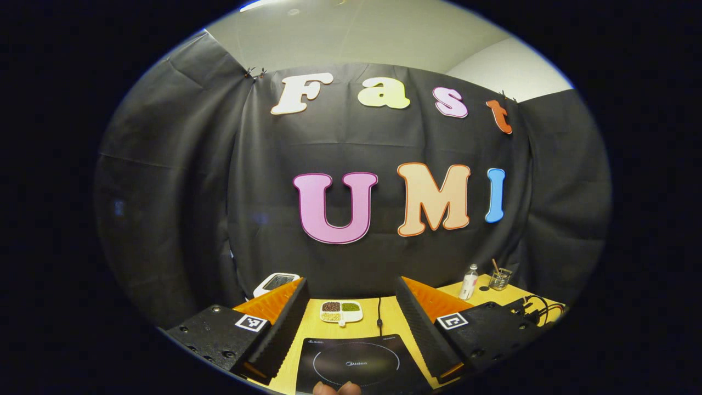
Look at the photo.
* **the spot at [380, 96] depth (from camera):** 647 mm
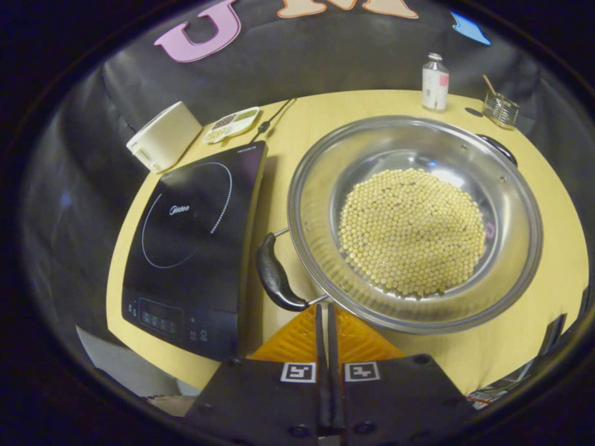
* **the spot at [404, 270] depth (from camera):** 184 mm
